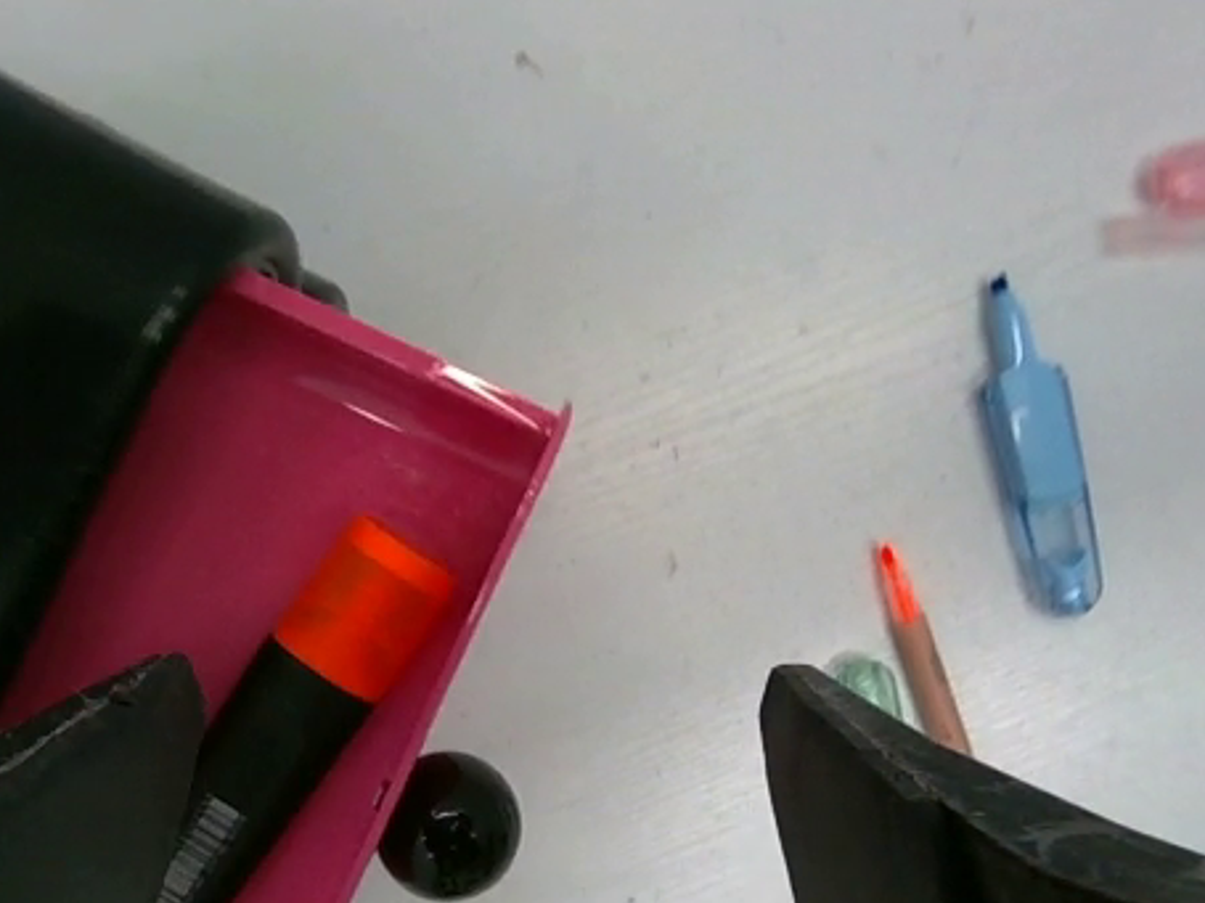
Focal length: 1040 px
**Question:** The thin orange pen at pixel (912, 636) or the orange-capped highlighter at pixel (369, 605), farther from camera?
**Answer:** The thin orange pen.

**Question:** How much does the blue pen at pixel (1023, 398) measure along its longest side?
**Answer:** 115 millimeters.

